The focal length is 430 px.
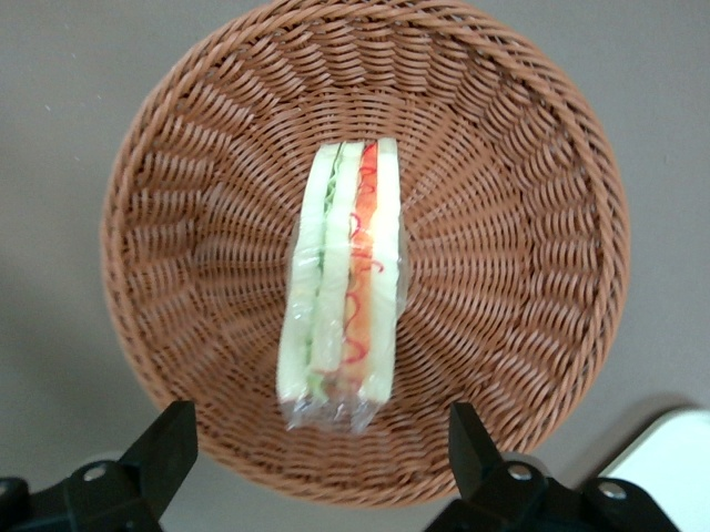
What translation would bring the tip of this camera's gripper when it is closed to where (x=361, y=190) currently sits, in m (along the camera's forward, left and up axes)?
(0.051, -0.014, 0.093)

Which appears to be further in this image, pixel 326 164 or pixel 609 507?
pixel 326 164

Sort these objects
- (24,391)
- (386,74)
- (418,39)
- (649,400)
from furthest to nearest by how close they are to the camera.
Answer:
(24,391) > (649,400) > (386,74) > (418,39)

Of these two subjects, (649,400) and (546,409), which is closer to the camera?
(546,409)

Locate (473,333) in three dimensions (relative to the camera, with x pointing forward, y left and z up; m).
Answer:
(0.283, -0.076, -0.040)

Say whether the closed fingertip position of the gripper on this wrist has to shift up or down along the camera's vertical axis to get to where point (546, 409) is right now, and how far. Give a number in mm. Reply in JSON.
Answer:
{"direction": "down", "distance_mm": 26}

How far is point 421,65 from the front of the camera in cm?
24.1

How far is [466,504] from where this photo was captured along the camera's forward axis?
87 millimetres

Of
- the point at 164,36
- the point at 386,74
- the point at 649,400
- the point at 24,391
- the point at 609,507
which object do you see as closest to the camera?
the point at 609,507

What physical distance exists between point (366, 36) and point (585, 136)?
125mm

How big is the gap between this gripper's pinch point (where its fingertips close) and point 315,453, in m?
0.137

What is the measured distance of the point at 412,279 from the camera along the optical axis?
28.0 centimetres

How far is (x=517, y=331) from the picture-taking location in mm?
280

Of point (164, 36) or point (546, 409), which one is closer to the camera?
point (546, 409)

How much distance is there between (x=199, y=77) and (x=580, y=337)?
252mm

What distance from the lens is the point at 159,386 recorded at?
0.257 meters

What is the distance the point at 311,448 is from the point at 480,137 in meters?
0.227

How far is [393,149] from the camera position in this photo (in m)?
0.234

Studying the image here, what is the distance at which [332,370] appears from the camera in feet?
0.573

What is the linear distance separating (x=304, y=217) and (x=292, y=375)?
0.266ft

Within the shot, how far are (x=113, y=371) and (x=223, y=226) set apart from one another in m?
0.143

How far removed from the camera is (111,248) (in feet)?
0.801

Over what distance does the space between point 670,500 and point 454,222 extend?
0.260m

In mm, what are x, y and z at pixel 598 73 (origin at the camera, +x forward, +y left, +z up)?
(265, -149, 123)

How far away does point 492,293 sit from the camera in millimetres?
278

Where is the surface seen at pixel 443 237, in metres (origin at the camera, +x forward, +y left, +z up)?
(0.273, -0.054, 0.022)

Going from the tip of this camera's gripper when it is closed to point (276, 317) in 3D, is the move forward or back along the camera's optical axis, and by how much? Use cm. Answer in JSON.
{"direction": "forward", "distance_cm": 12.4}
